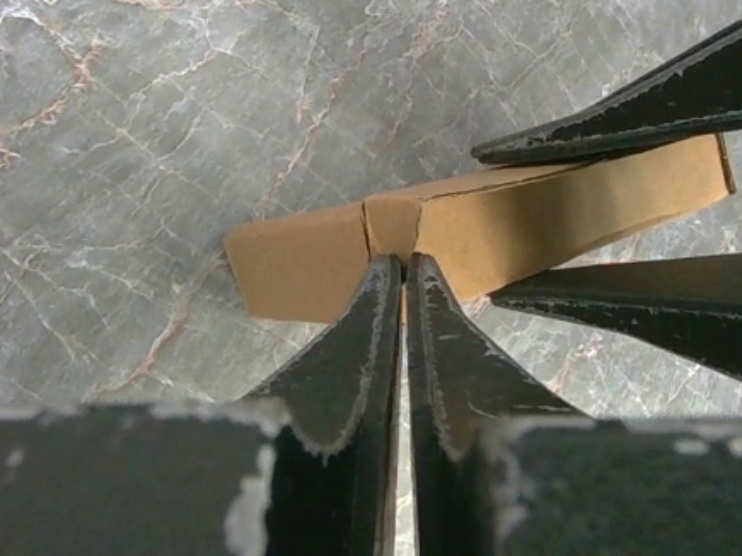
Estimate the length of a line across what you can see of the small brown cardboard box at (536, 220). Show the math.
Real span ~ 14.8 cm
Opposite edges: (239, 286), (730, 178)
Apparent span = sqrt((730 - 239)**2 + (286 - 178)**2) = 503 px
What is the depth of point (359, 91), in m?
0.258
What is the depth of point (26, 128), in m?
0.200
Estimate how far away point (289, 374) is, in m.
0.088
